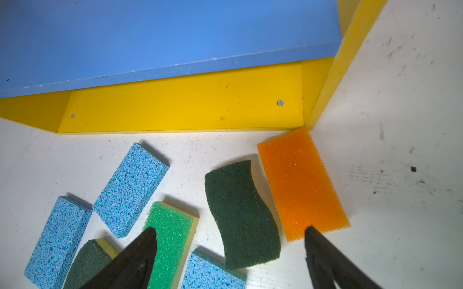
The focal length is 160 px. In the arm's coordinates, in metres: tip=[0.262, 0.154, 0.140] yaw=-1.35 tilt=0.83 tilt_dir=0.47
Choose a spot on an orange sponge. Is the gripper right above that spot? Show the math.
Orange sponge: pixel (300, 183)
Spot straight below the gripper: (252, 217)
Offset right in the image ~ 0.058 m
Offset up in the image ~ 0.035 m
Image right, in the arm's axes = (cos(yaw), sin(yaw)) = (cos(-1.35), sin(-1.35)) = (0.219, -0.976)
Image up, in the arm's axes = (-sin(yaw), cos(yaw)) = (0.976, 0.219)
Move = offset right * image right + offset up * image up = 0.058 * (0.219, -0.976) + 0.035 * (0.976, 0.219) = (0.047, -0.049) m
Target = tip + move = (0.262, 0.154) + (0.047, -0.049) = (0.309, 0.105) m
Distance to move = sqrt(0.047**2 + (-0.049)**2) = 0.068 m
Lined up (within 0.02 m)? 0.068 >= 0.02, so no
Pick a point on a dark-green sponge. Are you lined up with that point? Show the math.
Dark-green sponge: pixel (240, 215)
Spot straight below the gripper: (252, 217)
Offset right in the image ~ -0.014 m
Offset up in the image ~ 0.002 m
Image right, in the arm's axes = (cos(yaw), sin(yaw)) = (cos(-1.35), sin(-1.35)) = (0.219, -0.976)
Image up, in the arm's axes = (-sin(yaw), cos(yaw)) = (0.976, 0.219)
Move = offset right * image right + offset up * image up = -0.014 * (0.219, -0.976) + 0.002 * (0.976, 0.219) = (-0.001, 0.014) m
Target = tip + move = (0.262, 0.154) + (-0.001, 0.014) = (0.261, 0.168) m
Distance to move = sqrt((-0.001)**2 + 0.014**2) = 0.014 m
Lined up (within 0.02 m)? 0.014 < 0.02, so yes
